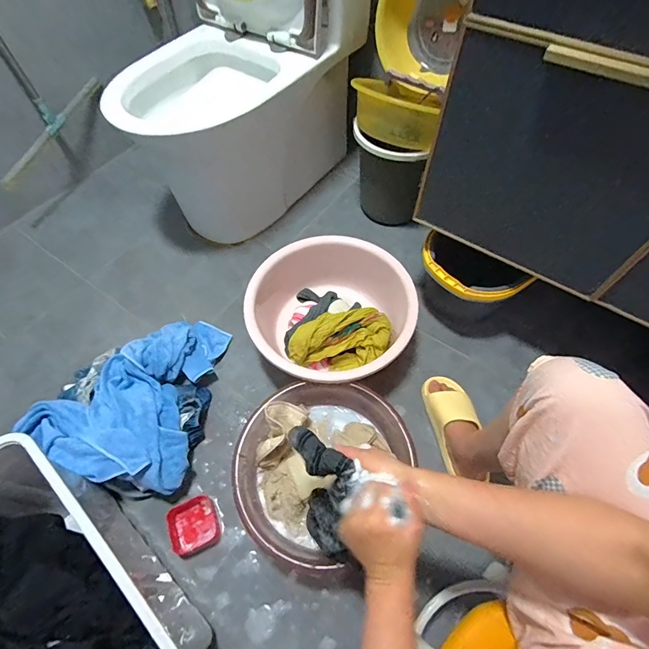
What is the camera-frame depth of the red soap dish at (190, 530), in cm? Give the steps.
Edges: (168, 536), (218, 516)
Real size across the line of sight ~ 11.2 cm
Apparent size = sqrt((218 - 168)**2 + (536 - 516)**2) = 54 px
Focal length ~ 370 px
Depth = focal length * real size / apparent size = 370 * 11.2 / 54 = 76.7 cm
